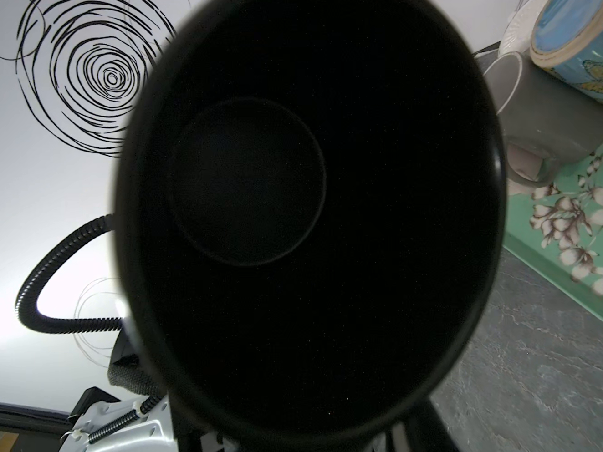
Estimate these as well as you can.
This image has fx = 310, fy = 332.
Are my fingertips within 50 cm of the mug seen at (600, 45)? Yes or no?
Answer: yes
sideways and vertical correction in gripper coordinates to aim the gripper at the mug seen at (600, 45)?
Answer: 19.2 cm right; 7.5 cm up
